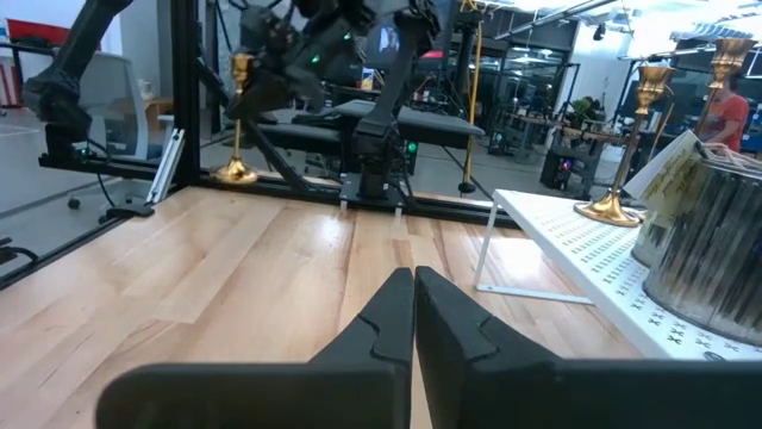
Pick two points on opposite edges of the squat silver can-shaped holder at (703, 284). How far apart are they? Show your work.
True span ≈ 9.8 cm
Edge pixels: (703, 162), (703, 327)
Apparent span = 327 - 162 = 165 px
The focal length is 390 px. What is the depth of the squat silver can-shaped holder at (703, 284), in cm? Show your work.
Depth = focal length * true span / apparent span = 390 * 9.8 / 165 = 23.2 cm
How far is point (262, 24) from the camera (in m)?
0.464
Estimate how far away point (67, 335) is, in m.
0.337
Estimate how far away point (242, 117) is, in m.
0.512
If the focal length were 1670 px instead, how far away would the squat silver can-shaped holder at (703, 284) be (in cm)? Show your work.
Depth = focal length * true span / apparent span = 1670 * 9.8 / 165 = 99.2 cm
